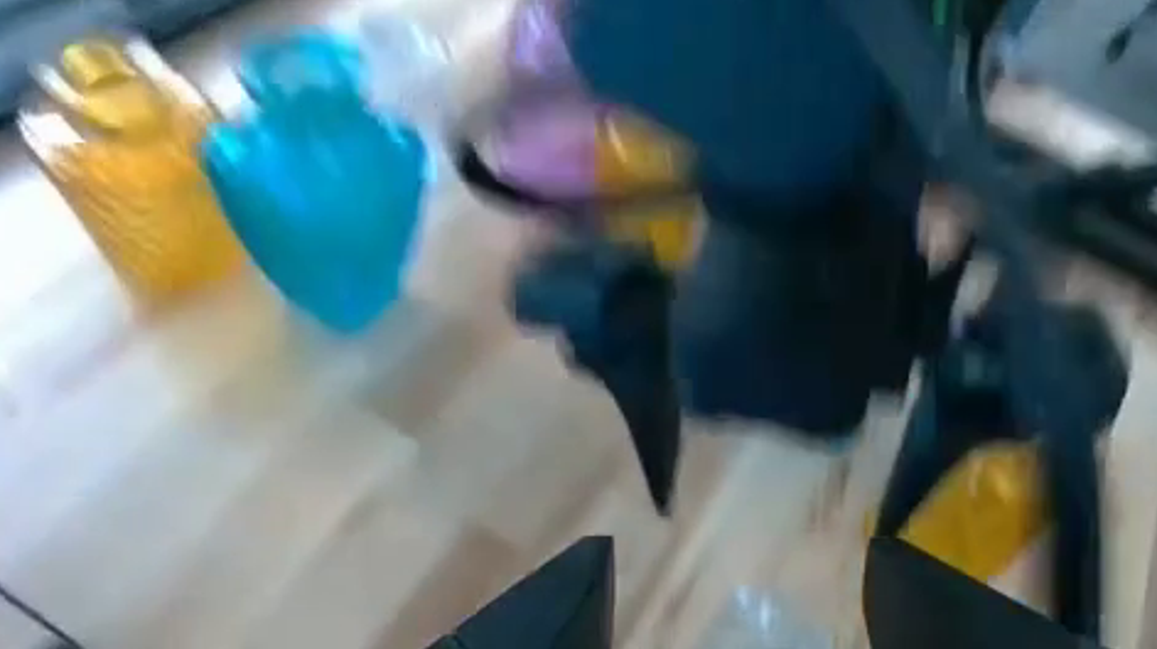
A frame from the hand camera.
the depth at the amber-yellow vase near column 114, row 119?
Around 0.315 m.
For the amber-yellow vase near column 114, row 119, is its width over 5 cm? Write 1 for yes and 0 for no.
1
